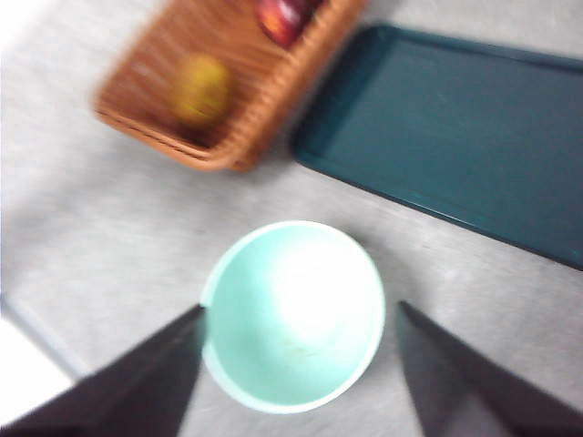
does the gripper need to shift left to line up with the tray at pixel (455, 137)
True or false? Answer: false
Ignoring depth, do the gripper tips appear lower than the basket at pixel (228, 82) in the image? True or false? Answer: true
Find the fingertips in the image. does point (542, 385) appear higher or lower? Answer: lower
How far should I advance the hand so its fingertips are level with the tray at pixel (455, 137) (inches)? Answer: 9 inches
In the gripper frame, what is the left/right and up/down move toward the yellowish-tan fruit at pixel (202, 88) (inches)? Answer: 3 inches to the left and 2 inches up
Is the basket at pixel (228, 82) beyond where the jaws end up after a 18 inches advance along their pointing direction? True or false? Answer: false
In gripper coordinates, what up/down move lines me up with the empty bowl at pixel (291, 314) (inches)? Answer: 4 inches down
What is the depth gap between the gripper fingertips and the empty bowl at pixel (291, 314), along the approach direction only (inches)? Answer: 6 inches
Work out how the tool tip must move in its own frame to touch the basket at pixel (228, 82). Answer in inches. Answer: 3 inches to the left, 2 inches up and 12 inches forward
